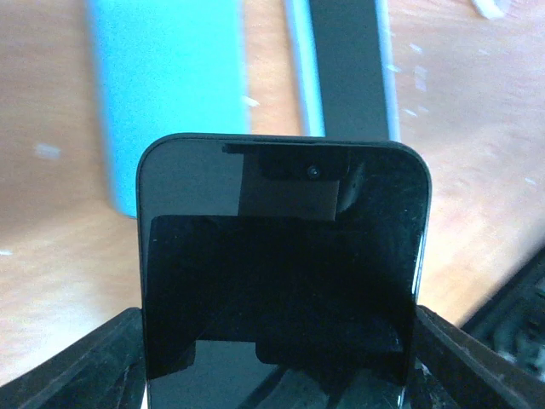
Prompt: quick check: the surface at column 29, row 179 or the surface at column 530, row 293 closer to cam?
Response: The surface at column 29, row 179.

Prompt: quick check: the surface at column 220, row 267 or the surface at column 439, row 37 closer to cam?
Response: The surface at column 220, row 267.

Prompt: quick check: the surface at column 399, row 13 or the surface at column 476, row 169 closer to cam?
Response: The surface at column 399, row 13.

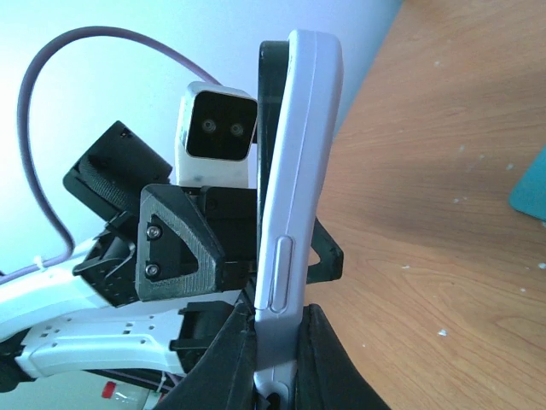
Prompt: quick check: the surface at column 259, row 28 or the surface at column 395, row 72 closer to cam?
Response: The surface at column 395, row 72.

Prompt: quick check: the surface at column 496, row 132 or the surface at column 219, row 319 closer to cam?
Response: The surface at column 496, row 132.

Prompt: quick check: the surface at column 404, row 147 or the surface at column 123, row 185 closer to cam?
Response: The surface at column 123, row 185.

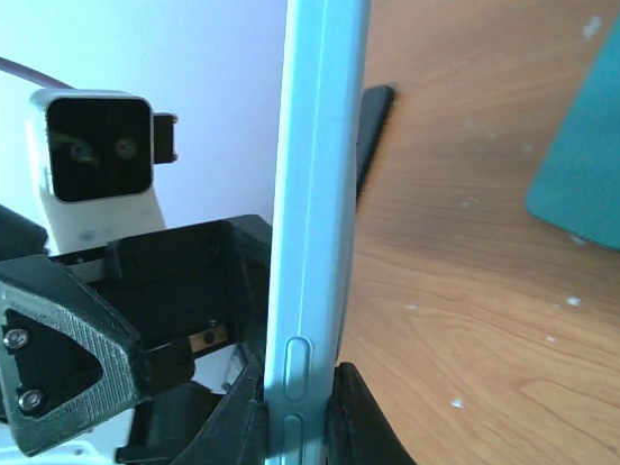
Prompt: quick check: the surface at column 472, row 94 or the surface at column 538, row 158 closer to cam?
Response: The surface at column 538, row 158.

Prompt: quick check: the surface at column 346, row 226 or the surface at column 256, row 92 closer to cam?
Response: The surface at column 346, row 226.

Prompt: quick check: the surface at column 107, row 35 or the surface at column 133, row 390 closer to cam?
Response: The surface at column 133, row 390.

